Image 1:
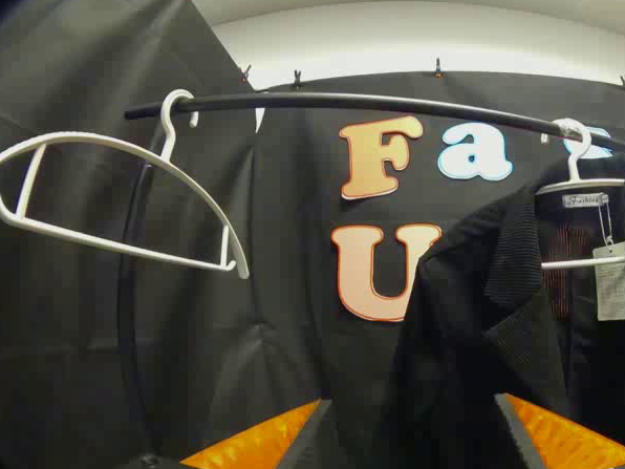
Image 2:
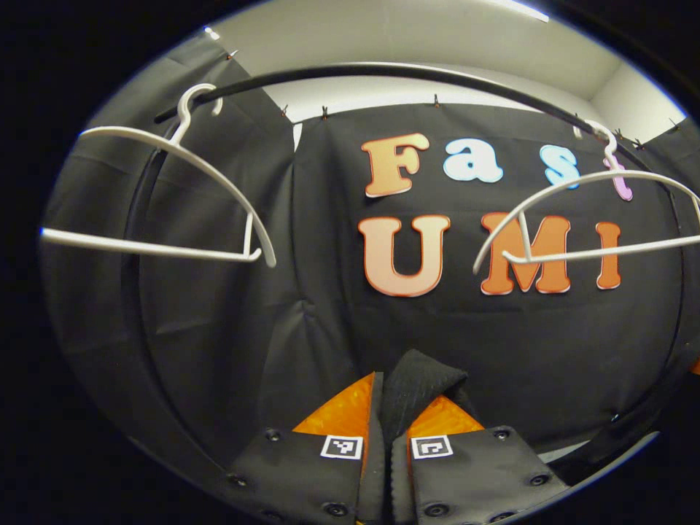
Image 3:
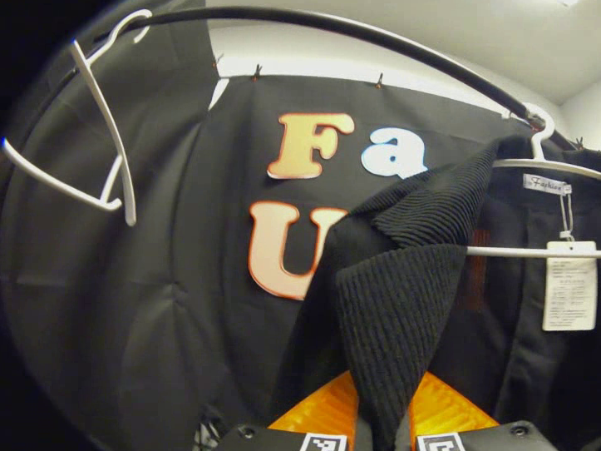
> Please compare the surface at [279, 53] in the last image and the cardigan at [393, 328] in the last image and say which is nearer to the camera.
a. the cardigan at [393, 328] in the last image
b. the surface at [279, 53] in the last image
a
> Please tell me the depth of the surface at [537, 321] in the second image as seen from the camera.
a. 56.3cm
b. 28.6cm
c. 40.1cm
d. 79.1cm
a
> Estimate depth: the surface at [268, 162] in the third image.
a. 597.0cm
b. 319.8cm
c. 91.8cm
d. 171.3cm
c
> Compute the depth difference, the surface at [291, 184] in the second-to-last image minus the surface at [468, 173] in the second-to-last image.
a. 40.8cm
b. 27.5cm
b
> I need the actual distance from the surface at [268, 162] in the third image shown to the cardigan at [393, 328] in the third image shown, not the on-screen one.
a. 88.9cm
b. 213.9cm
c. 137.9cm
a
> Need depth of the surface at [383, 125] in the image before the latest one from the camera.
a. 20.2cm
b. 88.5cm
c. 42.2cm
b
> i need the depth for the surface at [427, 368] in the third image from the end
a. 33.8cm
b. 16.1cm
a
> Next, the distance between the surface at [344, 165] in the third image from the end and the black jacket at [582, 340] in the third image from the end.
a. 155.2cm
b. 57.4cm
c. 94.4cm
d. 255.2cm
c
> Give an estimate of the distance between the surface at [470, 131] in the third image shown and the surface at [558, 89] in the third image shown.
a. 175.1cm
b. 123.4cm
a
